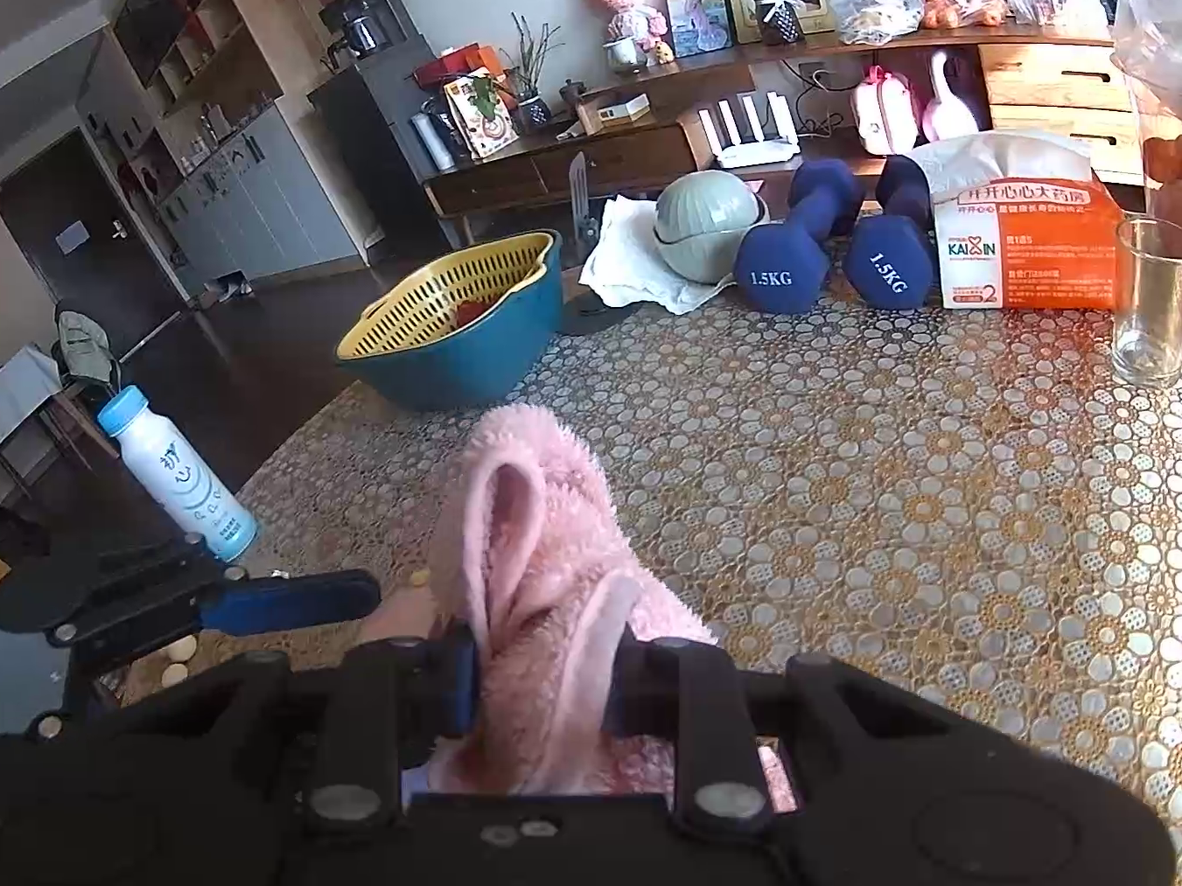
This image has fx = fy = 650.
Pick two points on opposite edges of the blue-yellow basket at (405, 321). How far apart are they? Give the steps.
True size ≈ 17.4 cm
Opposite edges: (337, 361), (561, 305)
Size in the image = √((561 - 337)² + (361 - 305)²) = 231 px
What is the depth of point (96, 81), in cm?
336.6
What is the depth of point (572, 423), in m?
0.422
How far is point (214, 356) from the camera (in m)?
3.196
